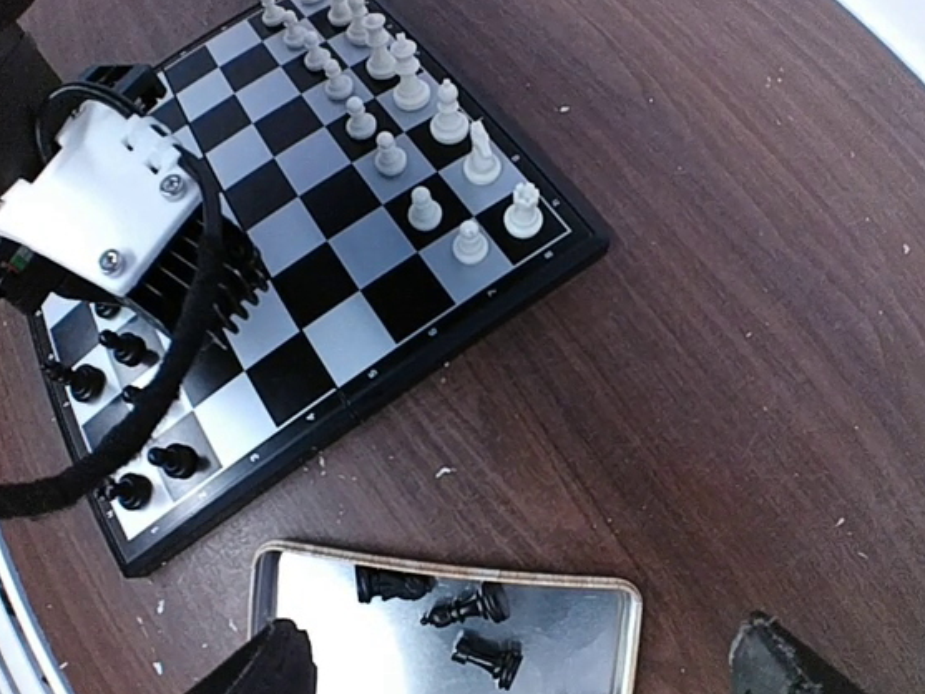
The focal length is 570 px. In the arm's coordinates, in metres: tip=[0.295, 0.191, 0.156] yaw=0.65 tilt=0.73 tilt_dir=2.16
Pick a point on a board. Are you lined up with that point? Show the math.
Board: pixel (372, 304)
Where the gripper would land if it went straight down: (505, 585)
Offset right in the picture: about -0.058 m
Offset up in the picture: about 0.121 m
Picture right, in the arm's axes = (cos(yaw), sin(yaw)) = (cos(0.65), sin(0.65)) = (0.796, 0.605)
Picture up, in the arm's axes = (-sin(yaw), cos(yaw)) = (-0.605, 0.796)
Move = offset right * picture right + offset up * picture up = -0.058 * (0.796, 0.605) + 0.121 * (-0.605, 0.796) = (-0.119, 0.061) m
Target = tip + move = (0.295, 0.191) + (-0.119, 0.061) = (0.176, 0.252) m
Distance to move = sqrt((-0.119)^2 + 0.061^2) = 0.134 m
Lined up (within 0.02 m)? 0.134 >= 0.02, so no
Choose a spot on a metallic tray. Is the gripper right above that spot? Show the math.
Metallic tray: pixel (391, 679)
Where the gripper would land if it went straight down: (505, 585)
Offset right in the picture: about -0.051 m
Offset up in the picture: about -0.045 m
Picture right, in the arm's axes = (cos(yaw), sin(yaw)) = (cos(0.65), sin(0.65)) = (0.796, 0.605)
Picture up, in the arm's axes = (-sin(yaw), cos(yaw)) = (-0.605, 0.796)
Move = offset right * picture right + offset up * picture up = -0.051 * (0.796, 0.605) + (-0.045) * (-0.605, 0.796) = (-0.013, -0.067) m
Target = tip + move = (0.295, 0.191) + (-0.013, -0.067) = (0.282, 0.124) m
Distance to move = sqrt((-0.013)^2 + (-0.067)^2) = 0.068 m
Lined up (within 0.02 m)? 0.068 >= 0.02, so no
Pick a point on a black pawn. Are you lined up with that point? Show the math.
Black pawn: pixel (490, 605)
Where the gripper would land if it went straight down: (505, 585)
Offset right in the picture: about -0.006 m
Offset up in the picture: about -0.008 m
Picture right, in the arm's axes = (cos(yaw), sin(yaw)) = (cos(0.65), sin(0.65)) = (0.796, 0.605)
Picture up, in the arm's axes = (-sin(yaw), cos(yaw)) = (-0.605, 0.796)
Move = offset right * picture right + offset up * picture up = -0.006 * (0.796, 0.605) + (-0.008) * (-0.605, 0.796) = (0.000, -0.010) m
Target = tip + move = (0.295, 0.191) + (0.000, -0.010) = (0.295, 0.181) m
Distance to move = sqrt(0.000^2 + (-0.010)^2) = 0.010 m
Lined up (within 0.02 m)? 0.010 < 0.02, so yes
